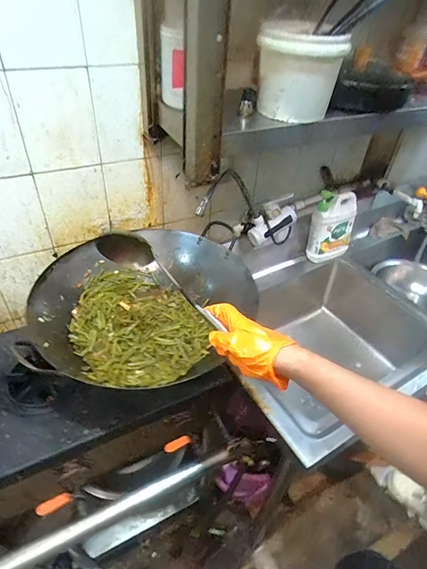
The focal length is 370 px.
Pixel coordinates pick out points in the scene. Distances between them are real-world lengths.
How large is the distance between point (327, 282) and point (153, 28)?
3.384 ft

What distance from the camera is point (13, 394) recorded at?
0.80 m

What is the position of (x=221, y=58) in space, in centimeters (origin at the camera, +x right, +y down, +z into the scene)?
(1.4, -36.8, 60.0)

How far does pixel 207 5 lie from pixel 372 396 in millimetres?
571

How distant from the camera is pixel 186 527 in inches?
55.08

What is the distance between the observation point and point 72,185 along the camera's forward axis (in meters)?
0.90

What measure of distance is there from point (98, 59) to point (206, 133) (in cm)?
31.9

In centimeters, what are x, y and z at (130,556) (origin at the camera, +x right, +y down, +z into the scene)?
(-29.9, 97.7, 132.2)

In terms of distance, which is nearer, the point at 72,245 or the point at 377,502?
the point at 72,245

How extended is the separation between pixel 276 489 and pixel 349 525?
1.079ft

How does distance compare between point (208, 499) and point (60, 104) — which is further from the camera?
point (208, 499)

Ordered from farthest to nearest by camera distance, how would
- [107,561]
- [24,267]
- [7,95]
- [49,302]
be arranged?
[107,561] > [24,267] > [49,302] > [7,95]

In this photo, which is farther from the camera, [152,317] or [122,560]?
[122,560]

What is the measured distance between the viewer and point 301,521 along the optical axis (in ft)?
4.76

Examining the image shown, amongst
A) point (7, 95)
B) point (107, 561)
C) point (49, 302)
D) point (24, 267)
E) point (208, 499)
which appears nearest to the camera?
point (7, 95)

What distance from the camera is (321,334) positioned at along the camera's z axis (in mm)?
1386

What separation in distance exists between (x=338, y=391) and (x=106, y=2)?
811mm

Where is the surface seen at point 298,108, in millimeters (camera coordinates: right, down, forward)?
(177, -367, 768)

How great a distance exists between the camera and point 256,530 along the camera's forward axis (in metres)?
1.41

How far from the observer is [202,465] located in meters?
0.81

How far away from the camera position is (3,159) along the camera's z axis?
79.3 centimetres

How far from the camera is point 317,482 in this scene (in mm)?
1468

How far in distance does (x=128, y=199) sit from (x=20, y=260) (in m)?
0.33
